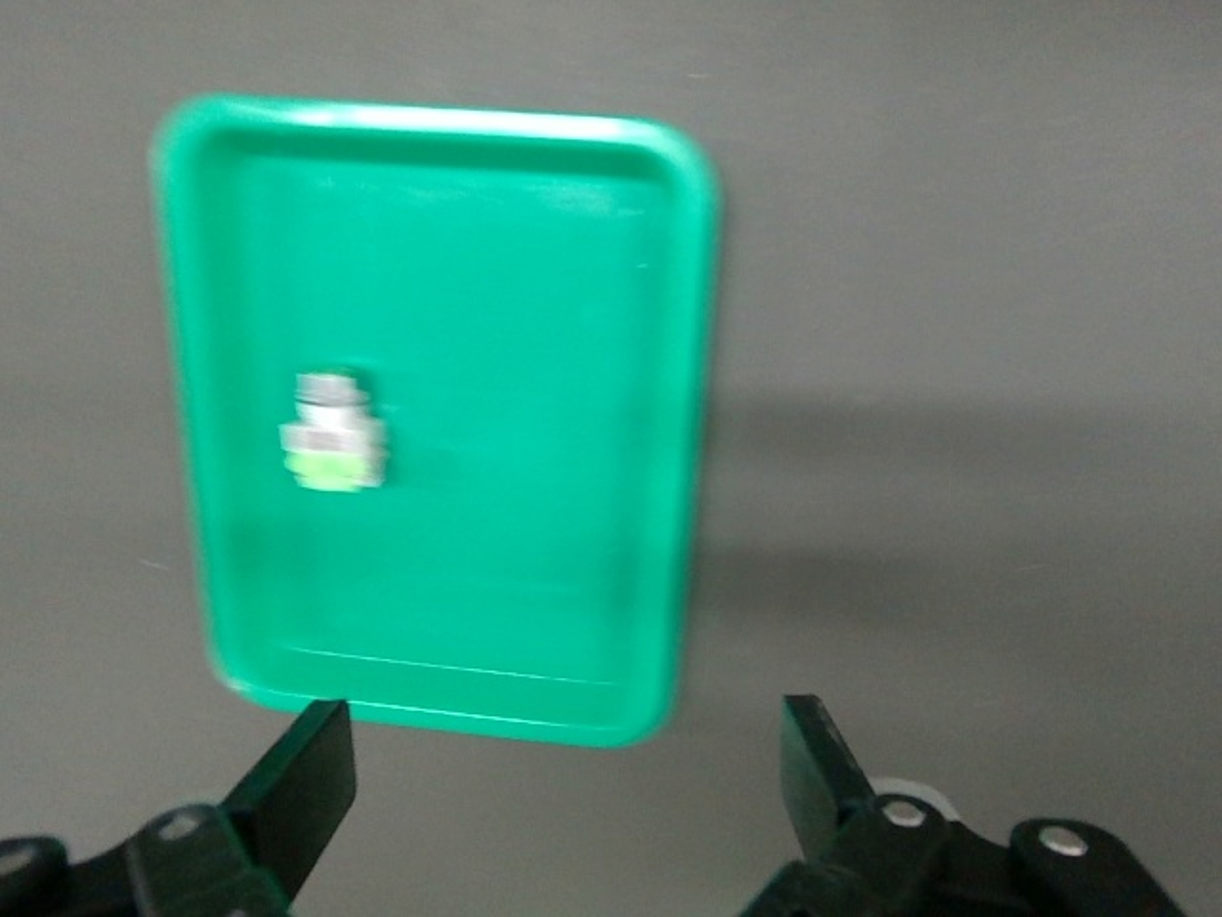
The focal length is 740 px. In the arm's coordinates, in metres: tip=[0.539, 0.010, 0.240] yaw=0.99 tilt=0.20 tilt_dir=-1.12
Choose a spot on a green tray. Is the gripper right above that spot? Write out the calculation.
Green tray: pixel (499, 272)
Where the gripper would land: (642, 471)
Error right in the picture ≈ -0.072 m
Error up in the picture ≈ 0.101 m
Picture right, in the arm's axes = (cos(yaw), sin(yaw)) = (cos(0.99), sin(0.99)) = (0.549, 0.836)
Picture up, in the arm's axes = (-sin(yaw), cos(yaw)) = (-0.836, 0.549)
Move = error right × picture right + error up × picture up = -0.072 × (0.549, 0.836) + 0.101 × (-0.836, 0.549) = (-0.124, -0.005) m
Goal = tip + move = (0.539, 0.010) + (-0.124, -0.005) = (0.415, 0.005) m
Length of the move = √((-0.124)² + (-0.005)²) = 0.124 m
Lined up (within 0.02 m)? 0.124 ≥ 0.02, so no
